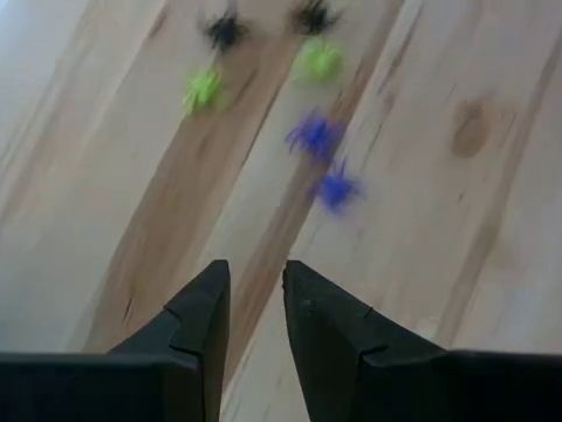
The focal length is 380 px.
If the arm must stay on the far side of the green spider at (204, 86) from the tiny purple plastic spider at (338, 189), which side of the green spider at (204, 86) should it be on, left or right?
Left
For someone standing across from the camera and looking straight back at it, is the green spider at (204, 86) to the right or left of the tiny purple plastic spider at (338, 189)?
Right
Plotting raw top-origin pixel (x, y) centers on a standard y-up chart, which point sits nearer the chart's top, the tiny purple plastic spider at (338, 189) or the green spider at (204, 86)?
The tiny purple plastic spider
